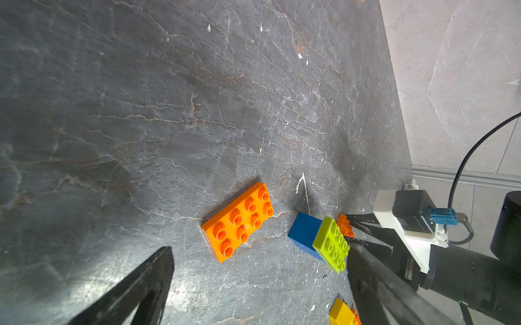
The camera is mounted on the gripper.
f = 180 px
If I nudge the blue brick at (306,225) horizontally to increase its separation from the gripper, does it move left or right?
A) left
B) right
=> B
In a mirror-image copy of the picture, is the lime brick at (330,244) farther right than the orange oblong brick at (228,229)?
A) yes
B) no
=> B
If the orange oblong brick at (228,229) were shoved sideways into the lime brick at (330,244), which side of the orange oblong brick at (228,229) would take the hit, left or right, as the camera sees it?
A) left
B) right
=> B
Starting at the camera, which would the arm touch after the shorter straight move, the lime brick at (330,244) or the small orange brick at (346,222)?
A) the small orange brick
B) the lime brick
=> B
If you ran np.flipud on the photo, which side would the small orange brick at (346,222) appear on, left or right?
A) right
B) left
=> A
